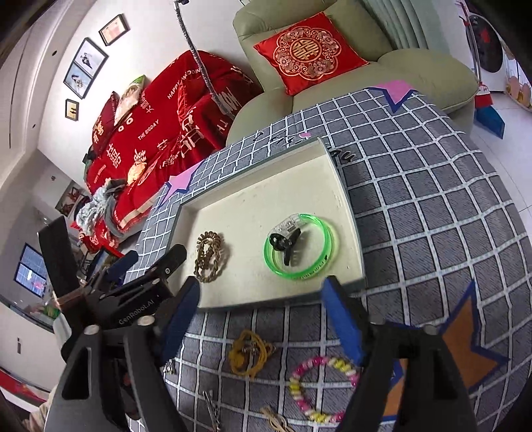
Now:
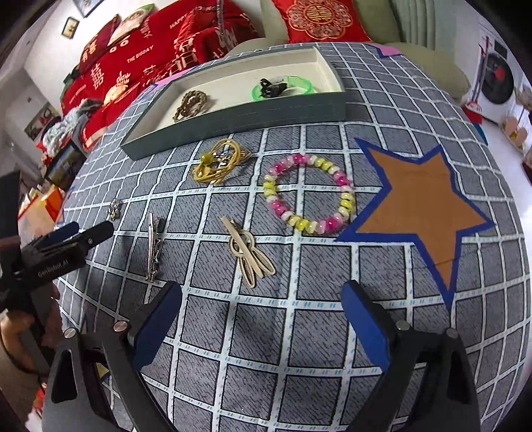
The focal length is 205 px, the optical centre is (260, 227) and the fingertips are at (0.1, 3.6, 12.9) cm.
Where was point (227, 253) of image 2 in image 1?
[269, 426]
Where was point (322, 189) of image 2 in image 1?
[338, 385]
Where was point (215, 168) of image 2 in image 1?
[248, 360]
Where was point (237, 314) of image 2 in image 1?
out of view
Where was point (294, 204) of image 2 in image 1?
[314, 400]
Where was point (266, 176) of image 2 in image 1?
[291, 379]
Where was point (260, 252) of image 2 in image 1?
[290, 428]
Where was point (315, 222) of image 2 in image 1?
[330, 415]
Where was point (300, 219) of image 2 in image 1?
[318, 415]
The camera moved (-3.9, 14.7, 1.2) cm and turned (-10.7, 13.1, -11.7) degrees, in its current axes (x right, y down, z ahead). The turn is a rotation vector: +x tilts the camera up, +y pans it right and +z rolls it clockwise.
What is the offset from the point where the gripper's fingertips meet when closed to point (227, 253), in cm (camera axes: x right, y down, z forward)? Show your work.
In image 1: (269, 426)
Lens distortion: too large to triangulate
Depth ≈ 14.7 cm
Right of the camera = (x - centre x) × depth / focal length = (227 - 260) × 14.7 / 205 = -2.4 cm
Down from the camera = (y - centre y) × depth / focal length = (253 - 227) × 14.7 / 205 = 1.9 cm
From the fingertips = (right, down, depth) - fingertips = (-2.4, 1.9, 14.7) - (0.1, 3.6, 12.9) = (-2.5, -1.7, 1.8) cm
Would the fingertips close on that exact spot? no
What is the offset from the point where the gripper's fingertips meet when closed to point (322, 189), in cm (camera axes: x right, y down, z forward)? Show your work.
In image 1: (338, 385)
Lens distortion: too large to triangulate
Depth ≈ 14.8 cm
Right of the camera ≈ 4.7 cm
Down from the camera ≈ -2.9 cm
From the fingertips = (right, down, depth) - fingertips = (4.7, -2.9, 14.8) - (0.1, 3.6, 12.9) = (4.6, -6.5, 1.9) cm
Would the fingertips close on that exact spot? no
